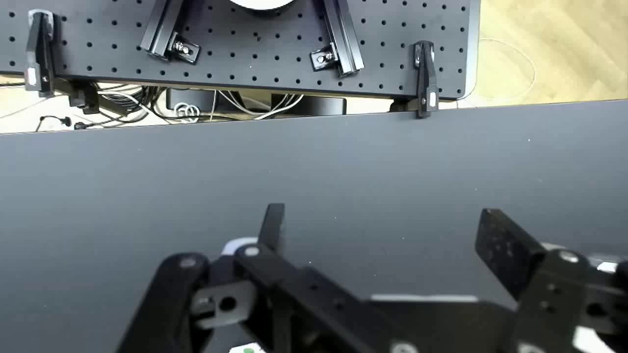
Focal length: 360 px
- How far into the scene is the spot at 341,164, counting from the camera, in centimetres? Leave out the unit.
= 52.2
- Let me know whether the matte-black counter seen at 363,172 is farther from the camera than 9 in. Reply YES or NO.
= YES
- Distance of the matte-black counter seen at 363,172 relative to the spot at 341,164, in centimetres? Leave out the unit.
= 3.5
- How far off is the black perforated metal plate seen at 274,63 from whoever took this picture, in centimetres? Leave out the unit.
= 50.4
